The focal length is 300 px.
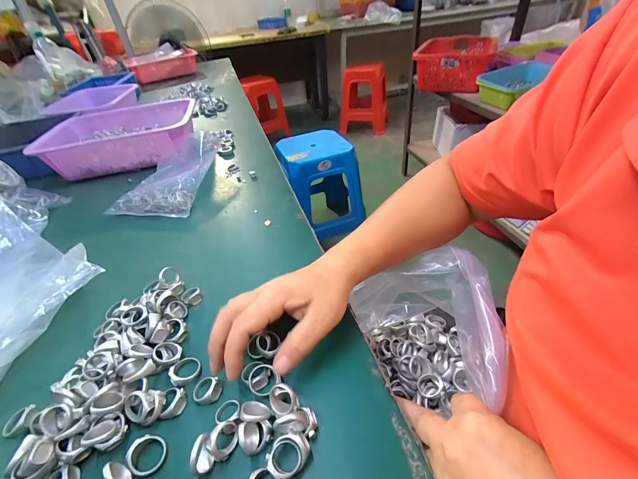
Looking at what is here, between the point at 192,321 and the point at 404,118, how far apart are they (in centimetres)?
236.6

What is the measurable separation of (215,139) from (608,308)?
73.6 cm

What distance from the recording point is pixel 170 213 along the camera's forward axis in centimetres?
49.8

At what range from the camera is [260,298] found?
0.825ft

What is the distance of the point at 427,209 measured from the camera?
0.317 m

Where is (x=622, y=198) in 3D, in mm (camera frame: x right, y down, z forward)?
(162, -22, 161)

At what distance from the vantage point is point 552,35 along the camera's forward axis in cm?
160.5

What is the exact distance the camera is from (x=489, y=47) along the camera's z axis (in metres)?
1.197

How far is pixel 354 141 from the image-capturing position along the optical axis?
2.185 meters

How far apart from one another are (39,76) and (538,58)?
219.3 cm

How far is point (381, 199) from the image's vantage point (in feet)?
6.028

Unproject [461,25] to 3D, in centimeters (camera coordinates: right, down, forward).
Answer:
(89.9, -134.9, 189.5)

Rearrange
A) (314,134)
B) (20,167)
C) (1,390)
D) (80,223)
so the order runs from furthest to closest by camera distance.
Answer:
(314,134) > (20,167) > (80,223) > (1,390)

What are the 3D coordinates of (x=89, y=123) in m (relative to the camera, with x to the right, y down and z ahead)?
(-0.565, -0.286, 0.738)

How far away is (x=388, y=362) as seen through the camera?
344mm

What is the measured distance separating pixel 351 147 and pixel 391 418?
42.95 inches

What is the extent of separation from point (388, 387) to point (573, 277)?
0.152 m

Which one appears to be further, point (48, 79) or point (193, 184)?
point (48, 79)

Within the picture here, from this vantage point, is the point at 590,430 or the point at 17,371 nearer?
the point at 590,430

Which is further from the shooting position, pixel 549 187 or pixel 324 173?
pixel 324 173

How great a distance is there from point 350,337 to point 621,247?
202 mm

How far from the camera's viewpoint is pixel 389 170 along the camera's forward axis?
1924 mm

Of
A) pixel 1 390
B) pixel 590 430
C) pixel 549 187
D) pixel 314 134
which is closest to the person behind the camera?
pixel 590 430
